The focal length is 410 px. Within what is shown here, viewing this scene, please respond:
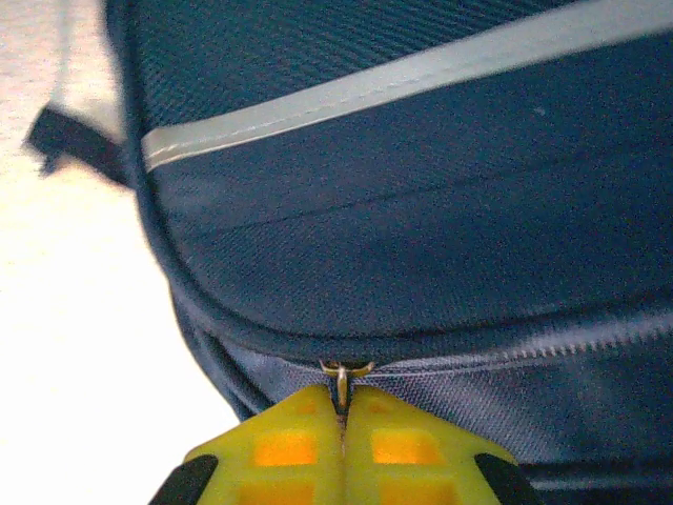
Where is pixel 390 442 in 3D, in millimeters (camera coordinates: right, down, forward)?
(9, 32, 71)

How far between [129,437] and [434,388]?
171 mm

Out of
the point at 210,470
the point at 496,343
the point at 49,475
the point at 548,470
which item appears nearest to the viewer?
the point at 210,470

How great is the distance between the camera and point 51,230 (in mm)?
227

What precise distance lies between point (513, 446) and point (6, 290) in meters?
0.259

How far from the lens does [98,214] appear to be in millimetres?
224

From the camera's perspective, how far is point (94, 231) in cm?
22.3

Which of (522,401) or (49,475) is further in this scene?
(49,475)

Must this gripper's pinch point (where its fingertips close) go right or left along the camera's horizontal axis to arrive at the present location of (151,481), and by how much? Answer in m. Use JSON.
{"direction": "left", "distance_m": 0.091}

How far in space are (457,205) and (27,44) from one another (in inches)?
11.43

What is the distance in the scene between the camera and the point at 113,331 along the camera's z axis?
0.211 m

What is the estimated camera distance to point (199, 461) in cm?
6.1

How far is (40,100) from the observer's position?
24.3 centimetres

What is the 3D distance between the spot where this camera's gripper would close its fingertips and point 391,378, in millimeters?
14

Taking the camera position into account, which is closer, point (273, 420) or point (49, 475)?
point (273, 420)

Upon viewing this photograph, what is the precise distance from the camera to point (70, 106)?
0.239 m

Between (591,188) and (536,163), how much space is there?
0.014m

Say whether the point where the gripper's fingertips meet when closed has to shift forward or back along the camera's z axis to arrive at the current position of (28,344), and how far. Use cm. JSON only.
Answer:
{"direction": "forward", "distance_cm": 12.4}

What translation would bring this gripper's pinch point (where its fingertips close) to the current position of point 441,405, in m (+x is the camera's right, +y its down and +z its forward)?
(0.024, 0.002, 0.007)

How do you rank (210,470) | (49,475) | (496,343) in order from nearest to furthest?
(210,470), (496,343), (49,475)

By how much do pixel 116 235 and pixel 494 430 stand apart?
8.09 inches

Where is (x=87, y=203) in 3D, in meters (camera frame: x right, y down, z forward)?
(-0.139, -0.029, 0.226)

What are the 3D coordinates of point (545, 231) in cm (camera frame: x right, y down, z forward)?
(4.9, -0.6, 9.7)

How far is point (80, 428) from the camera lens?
205 mm

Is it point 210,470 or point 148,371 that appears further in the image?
point 148,371

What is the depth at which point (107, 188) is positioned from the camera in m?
0.226
